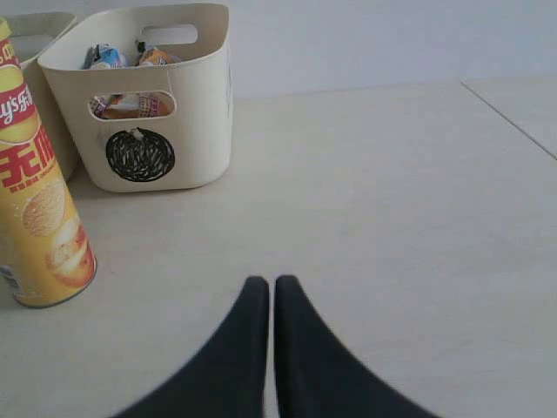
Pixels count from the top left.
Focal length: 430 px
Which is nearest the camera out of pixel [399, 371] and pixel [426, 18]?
Pixel [399, 371]
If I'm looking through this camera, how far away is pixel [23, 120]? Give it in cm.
About 28.2 cm
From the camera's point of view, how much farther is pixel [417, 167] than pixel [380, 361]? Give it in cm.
About 19.6 cm
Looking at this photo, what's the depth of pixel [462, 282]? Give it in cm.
About 34.6 cm
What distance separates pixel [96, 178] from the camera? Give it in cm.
About 46.2 cm
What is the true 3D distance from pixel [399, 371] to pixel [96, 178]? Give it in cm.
About 35.2 cm
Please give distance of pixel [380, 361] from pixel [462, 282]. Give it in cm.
About 10.4 cm
